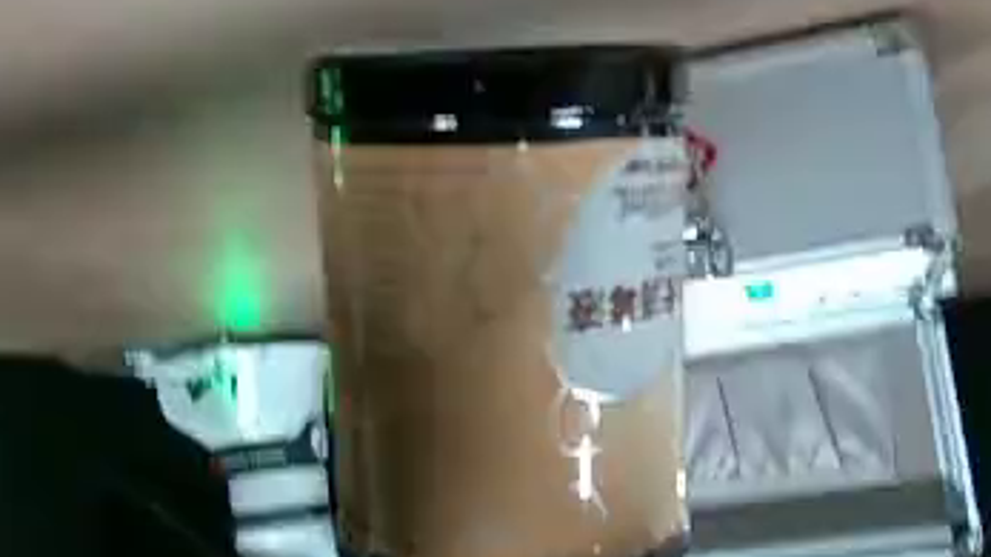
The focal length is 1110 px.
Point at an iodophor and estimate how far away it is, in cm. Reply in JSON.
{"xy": [506, 332], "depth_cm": 11.3}
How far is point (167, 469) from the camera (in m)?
1.285
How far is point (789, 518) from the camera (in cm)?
71.6
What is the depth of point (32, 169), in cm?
60.4
